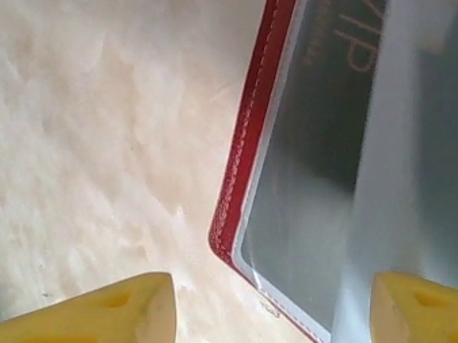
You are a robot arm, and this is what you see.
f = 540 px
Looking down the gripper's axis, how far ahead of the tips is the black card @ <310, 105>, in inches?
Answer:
roughly 1.6 in
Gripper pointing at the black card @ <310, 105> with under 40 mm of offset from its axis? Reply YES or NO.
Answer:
YES
